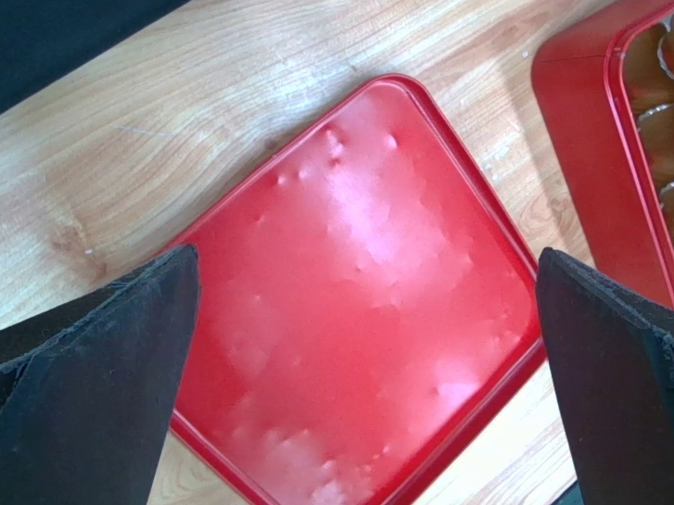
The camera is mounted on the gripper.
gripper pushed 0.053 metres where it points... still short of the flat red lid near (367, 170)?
yes
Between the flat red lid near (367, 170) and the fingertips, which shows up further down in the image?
the fingertips
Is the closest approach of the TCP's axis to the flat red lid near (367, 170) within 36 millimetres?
no
